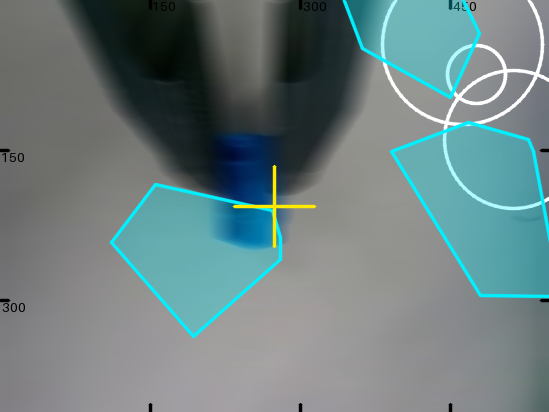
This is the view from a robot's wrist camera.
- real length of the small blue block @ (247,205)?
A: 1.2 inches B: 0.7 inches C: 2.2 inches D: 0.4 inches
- A
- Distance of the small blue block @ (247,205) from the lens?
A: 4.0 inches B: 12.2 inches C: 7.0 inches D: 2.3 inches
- A
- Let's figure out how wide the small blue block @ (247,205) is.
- 0.6 inches.
